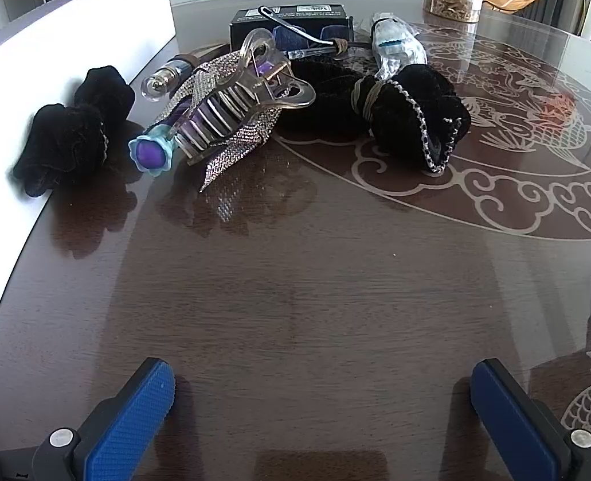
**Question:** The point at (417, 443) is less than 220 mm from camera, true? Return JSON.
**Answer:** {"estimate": true}

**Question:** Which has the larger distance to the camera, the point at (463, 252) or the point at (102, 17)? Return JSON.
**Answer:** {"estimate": "point at (102, 17)"}

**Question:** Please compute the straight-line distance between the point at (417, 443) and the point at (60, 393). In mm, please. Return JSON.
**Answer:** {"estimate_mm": 135}

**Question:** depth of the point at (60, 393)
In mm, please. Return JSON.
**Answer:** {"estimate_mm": 109}

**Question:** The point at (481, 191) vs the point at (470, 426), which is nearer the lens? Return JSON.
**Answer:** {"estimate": "point at (470, 426)"}

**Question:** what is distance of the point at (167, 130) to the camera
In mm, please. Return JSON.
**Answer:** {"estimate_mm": 157}

